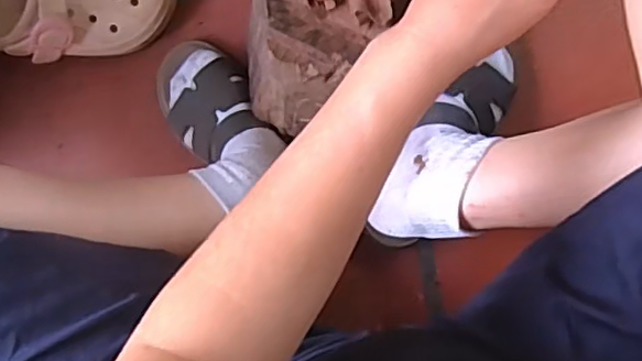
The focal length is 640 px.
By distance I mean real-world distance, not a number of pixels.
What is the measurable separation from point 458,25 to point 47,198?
1.058 ft

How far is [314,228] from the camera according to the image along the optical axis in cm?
32.1

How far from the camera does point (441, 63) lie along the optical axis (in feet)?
1.077

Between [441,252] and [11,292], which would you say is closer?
[11,292]

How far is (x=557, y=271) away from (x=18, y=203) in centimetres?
37.7

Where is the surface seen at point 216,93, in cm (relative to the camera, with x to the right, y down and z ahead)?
(-10.2, -8.5, 61.0)

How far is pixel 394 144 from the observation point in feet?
1.097

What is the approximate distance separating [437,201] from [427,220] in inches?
0.80

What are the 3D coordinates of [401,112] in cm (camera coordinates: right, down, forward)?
(4.0, -3.5, 32.8)

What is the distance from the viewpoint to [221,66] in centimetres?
61.7

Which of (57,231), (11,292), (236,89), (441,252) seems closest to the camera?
(11,292)

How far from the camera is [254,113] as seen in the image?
58.7 cm

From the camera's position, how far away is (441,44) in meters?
0.325

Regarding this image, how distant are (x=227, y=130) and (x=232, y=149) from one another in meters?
0.026

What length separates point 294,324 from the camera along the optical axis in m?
0.328

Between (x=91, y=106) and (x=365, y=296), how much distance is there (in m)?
0.356

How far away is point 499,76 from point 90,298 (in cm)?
41.3

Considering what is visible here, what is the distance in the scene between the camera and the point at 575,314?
425 mm

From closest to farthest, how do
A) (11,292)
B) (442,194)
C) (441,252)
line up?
(11,292) → (442,194) → (441,252)

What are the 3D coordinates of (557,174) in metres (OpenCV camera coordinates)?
(0.168, -0.005, 0.471)

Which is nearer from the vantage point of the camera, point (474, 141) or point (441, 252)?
point (474, 141)

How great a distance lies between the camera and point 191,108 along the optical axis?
62.2cm

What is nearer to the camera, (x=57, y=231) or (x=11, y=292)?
(x=11, y=292)
